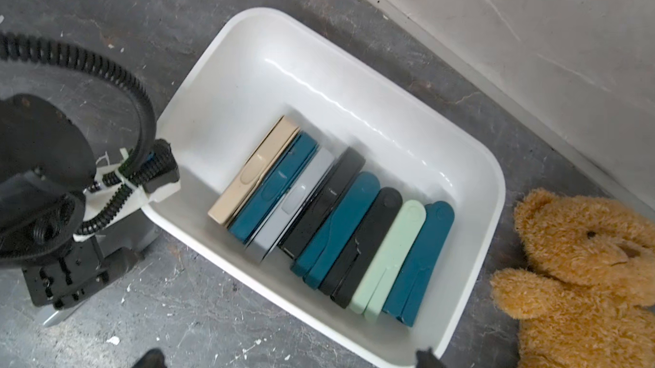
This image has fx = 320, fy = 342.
Specify the displacement of the fingertips to the white storage box located at (269, 70), resolved along the gripper's left-right, up-down and forward-back axes. Roughly is fine. Tell me briefly.
I'd say 1 inch left, 1 inch up and 14 inches forward.

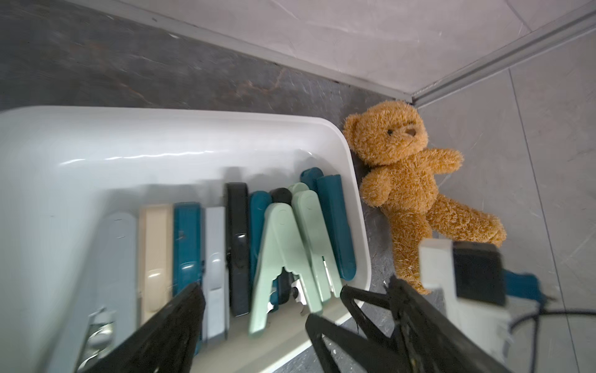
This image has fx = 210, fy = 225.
Specify the displacement of the fingertips to the white storage box located at (90, 162), resolved along the gripper's left-right, up-down and forward-back axes. Roughly is fine. Tell me briefly.
I'd say 8 inches left, 0 inches up and 5 inches forward.

